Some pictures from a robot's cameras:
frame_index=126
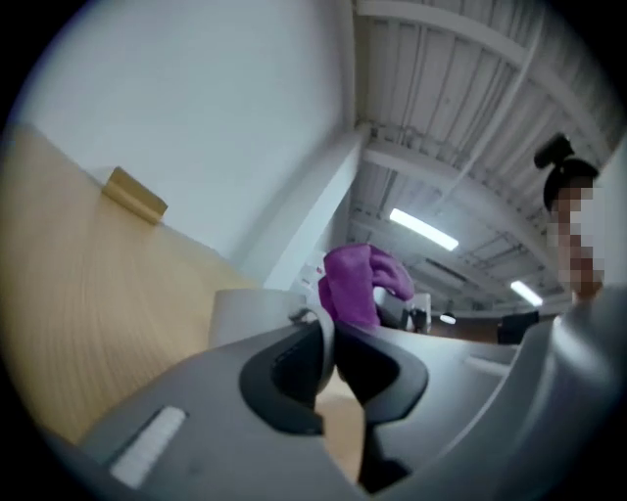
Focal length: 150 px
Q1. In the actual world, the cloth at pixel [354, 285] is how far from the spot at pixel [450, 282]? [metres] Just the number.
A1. 4.79

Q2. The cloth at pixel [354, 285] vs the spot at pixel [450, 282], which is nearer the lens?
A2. cloth at pixel [354, 285]

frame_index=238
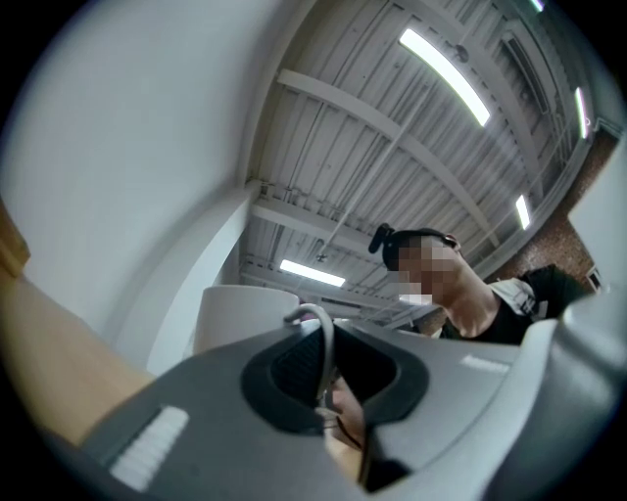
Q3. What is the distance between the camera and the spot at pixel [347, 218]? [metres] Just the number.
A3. 2.22

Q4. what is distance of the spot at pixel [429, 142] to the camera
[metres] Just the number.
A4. 1.33

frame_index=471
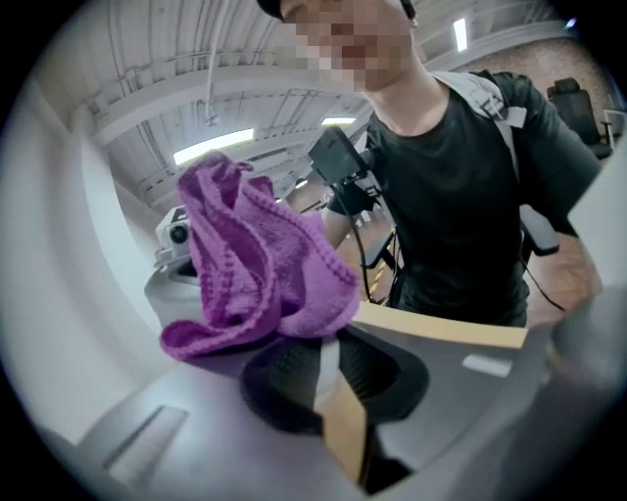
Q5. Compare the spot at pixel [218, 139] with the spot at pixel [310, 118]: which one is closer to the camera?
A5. spot at pixel [218, 139]

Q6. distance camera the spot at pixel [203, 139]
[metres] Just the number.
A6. 1.62

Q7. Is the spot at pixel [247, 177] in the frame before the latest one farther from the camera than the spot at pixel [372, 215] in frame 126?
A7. No

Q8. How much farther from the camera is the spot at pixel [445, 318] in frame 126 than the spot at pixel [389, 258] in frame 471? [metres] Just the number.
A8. 2.53

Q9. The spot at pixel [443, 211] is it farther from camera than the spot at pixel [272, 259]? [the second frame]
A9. No

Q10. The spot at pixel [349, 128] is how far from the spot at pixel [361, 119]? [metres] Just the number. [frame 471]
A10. 0.59

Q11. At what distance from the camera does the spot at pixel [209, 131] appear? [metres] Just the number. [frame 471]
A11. 1.56

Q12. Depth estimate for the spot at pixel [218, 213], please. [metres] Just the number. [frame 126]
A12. 0.69

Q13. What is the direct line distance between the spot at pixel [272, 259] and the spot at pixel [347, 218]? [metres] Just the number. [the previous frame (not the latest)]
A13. 1.71

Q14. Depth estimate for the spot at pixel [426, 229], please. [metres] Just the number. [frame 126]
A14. 1.87

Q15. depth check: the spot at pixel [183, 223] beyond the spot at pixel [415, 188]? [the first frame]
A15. No

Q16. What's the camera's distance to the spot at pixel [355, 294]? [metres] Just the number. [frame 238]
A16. 3.78

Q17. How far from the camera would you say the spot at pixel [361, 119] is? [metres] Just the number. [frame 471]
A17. 3.44

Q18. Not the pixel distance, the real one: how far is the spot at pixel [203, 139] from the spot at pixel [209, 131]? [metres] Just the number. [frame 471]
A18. 0.17

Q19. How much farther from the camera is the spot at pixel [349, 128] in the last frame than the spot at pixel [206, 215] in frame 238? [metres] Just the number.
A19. 2.35

